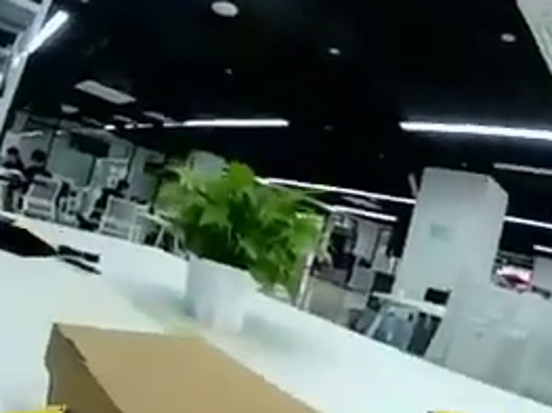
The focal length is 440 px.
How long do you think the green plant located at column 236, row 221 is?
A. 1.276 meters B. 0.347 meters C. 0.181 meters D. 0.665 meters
B. 0.347 meters

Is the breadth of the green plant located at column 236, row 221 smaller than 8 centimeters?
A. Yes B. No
B. No

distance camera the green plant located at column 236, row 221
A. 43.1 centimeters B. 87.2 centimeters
B. 87.2 centimeters

